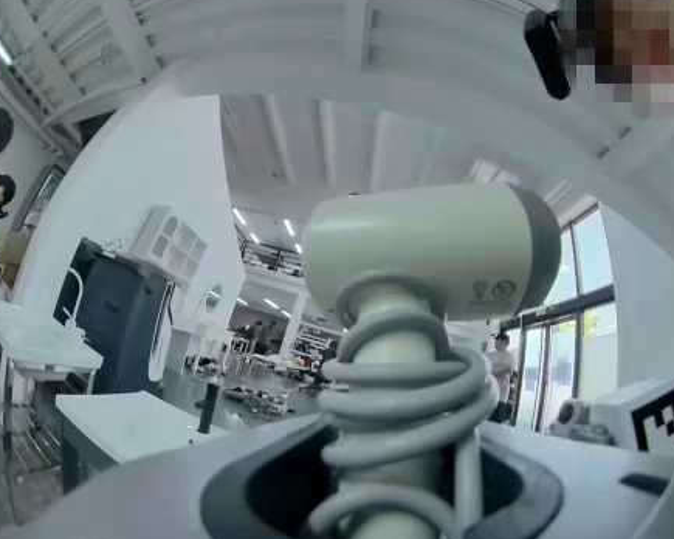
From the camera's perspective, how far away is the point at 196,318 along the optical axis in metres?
3.602

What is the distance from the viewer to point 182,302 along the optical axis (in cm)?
322.1

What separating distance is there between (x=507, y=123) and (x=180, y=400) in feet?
11.240

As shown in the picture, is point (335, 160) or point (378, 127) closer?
point (378, 127)

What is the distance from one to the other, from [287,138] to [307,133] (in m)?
0.653

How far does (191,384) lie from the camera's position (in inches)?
97.19

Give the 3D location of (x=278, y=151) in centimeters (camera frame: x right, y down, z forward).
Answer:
(-177.2, -345.2, 659.8)

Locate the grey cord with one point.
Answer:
(402, 392)

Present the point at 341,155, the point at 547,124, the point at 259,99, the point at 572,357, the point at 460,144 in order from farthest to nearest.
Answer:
1. the point at 341,155
2. the point at 259,99
3. the point at 460,144
4. the point at 572,357
5. the point at 547,124

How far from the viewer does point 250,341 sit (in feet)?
20.207

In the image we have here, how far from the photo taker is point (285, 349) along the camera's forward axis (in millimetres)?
5970

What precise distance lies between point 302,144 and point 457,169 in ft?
14.001

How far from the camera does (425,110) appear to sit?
1225 mm

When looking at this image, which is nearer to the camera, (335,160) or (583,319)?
(583,319)

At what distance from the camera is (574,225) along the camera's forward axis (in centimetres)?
307.0

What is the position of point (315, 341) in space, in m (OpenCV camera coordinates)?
(-0.685, 2.130, 6.769)

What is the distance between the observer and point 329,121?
5560 millimetres

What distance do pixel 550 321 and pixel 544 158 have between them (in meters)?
3.792
